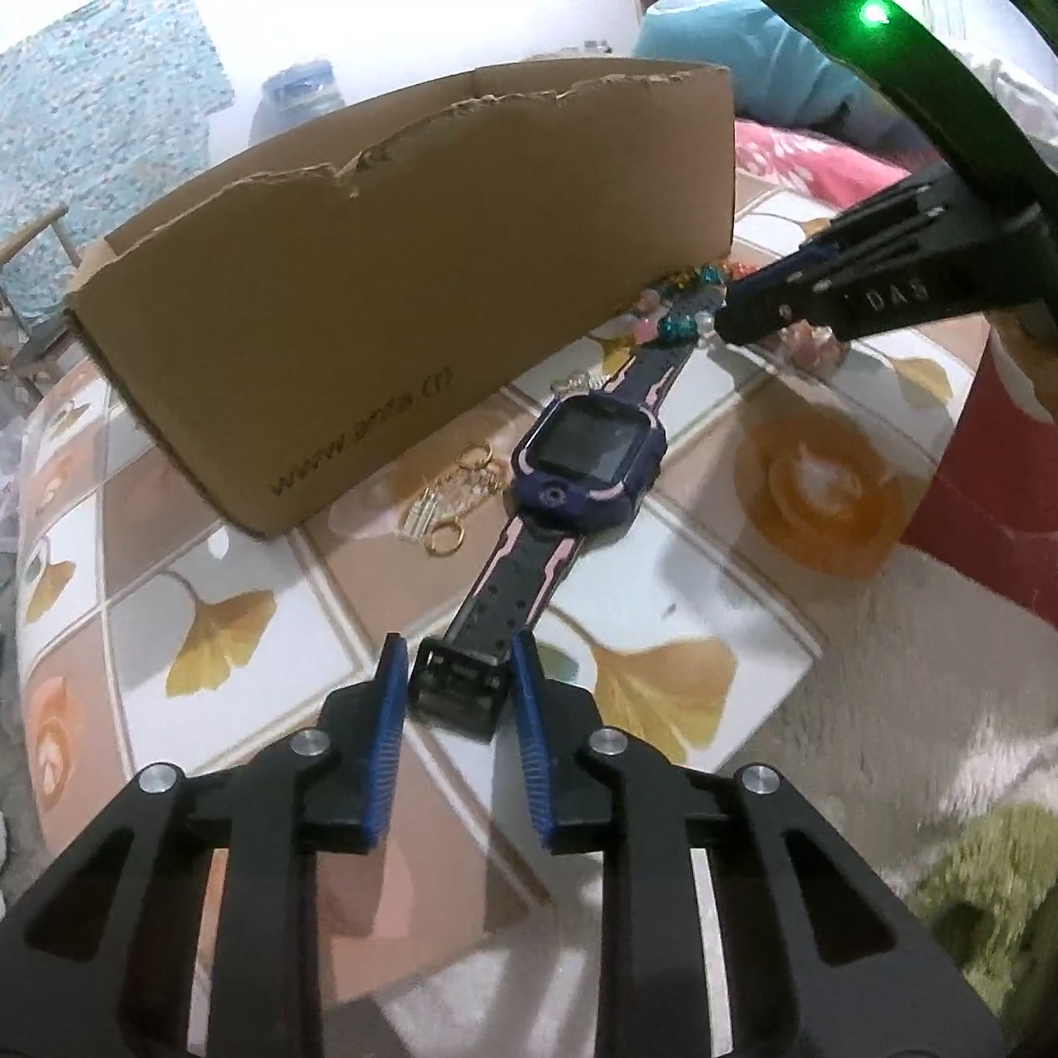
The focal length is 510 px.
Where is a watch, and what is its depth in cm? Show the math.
Position in the image: (587, 462)
Edge pixels: (512, 455), (626, 523)
Size in the image = sqrt((626 - 512)**2 + (523 - 455)**2) = 133 px
True size ~ 4.1 cm
Depth = focal length * true size / size in the image = 510 * 4.1 / 133 = 15.7 cm
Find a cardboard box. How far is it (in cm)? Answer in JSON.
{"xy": [298, 314], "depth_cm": 13.1}
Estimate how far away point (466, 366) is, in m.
0.183
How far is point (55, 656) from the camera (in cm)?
17.3
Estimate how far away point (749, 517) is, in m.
0.140
